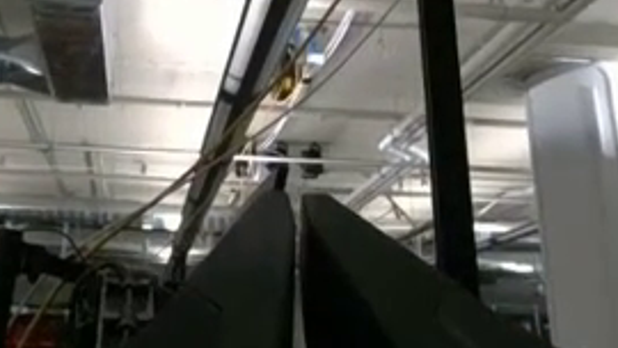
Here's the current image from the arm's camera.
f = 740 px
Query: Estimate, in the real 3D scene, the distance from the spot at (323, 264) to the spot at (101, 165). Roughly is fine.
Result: I get 4.4 m.
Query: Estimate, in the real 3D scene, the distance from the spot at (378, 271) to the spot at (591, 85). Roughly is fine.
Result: I get 3.6 m.
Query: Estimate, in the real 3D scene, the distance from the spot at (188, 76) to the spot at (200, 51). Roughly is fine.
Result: I get 0.3 m.
